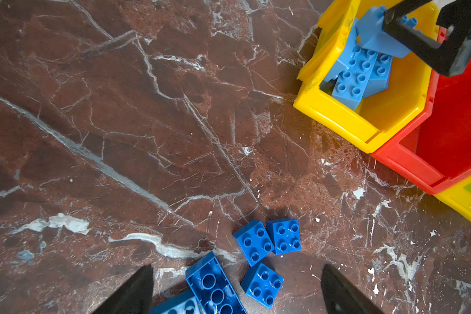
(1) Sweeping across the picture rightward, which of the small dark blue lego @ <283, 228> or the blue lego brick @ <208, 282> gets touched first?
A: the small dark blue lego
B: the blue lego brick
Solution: B
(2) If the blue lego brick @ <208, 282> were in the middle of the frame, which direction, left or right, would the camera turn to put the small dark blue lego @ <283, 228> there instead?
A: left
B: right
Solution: B
